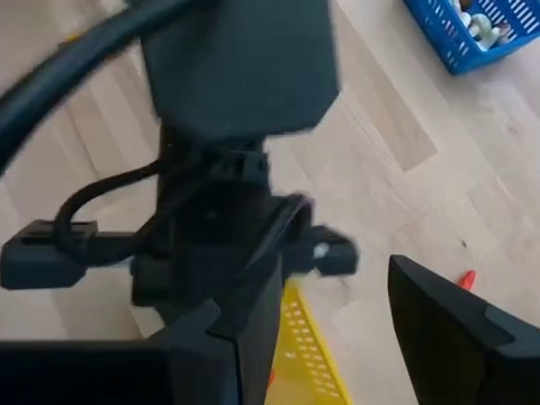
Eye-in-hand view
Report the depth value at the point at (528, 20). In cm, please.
38.0 cm

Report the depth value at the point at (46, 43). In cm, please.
36.7 cm

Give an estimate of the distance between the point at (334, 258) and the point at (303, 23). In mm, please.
135 mm

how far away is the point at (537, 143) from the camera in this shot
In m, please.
0.381 m

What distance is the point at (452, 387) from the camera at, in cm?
6.7 cm

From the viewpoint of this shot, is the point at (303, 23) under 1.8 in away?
Nope

